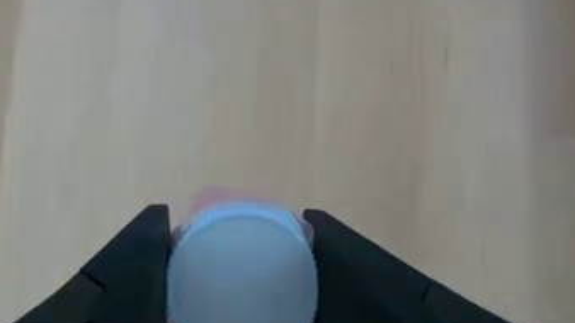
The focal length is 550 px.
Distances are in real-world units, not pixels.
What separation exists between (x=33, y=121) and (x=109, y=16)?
0.201ft

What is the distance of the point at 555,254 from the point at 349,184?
0.299 ft

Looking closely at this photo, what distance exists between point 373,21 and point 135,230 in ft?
0.652

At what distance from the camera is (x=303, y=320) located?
0.310 ft

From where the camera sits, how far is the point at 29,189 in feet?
0.766

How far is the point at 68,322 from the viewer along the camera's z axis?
60 millimetres

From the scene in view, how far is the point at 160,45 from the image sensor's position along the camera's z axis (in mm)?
249

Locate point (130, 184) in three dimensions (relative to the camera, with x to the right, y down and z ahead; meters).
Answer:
(-0.071, 0.010, 0.239)

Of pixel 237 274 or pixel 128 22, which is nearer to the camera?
pixel 237 274

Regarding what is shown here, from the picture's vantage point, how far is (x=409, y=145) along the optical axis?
0.842 ft

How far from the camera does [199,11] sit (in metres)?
0.253

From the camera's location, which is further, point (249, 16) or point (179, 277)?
point (249, 16)

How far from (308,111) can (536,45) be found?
0.108m

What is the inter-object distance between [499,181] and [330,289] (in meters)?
0.186

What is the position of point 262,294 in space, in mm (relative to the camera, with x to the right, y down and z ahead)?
(-4, 22, 93)

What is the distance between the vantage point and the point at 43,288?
0.752 feet

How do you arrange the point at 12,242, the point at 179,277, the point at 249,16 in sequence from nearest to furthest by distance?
the point at 179,277 → the point at 12,242 → the point at 249,16

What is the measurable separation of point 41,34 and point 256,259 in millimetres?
202

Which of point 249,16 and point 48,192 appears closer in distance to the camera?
point 48,192

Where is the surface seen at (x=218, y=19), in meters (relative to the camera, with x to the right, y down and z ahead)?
(-0.033, -0.066, 0.254)

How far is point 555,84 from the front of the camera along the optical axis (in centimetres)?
26.8

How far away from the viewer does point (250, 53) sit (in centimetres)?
25.4

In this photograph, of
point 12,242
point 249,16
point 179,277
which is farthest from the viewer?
point 249,16
